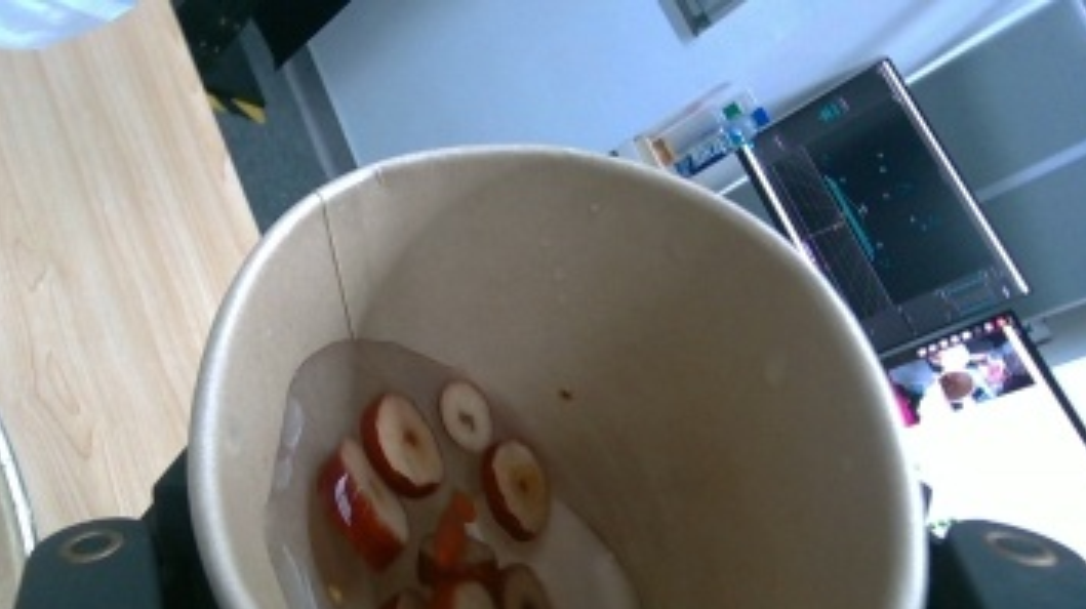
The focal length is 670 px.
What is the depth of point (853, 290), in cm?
149.3
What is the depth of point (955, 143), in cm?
162.1
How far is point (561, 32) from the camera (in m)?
1.418
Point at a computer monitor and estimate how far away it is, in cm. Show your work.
Pixel: (866, 198)
Endpoints: (807, 102), (943, 325)
Apparent size = √((943 - 807)² + (325 - 102)²) = 261 px
True size ≈ 56.9 cm
Distance = focal length × true size / apparent size = 670 × 56.9 / 261 = 146.1 cm
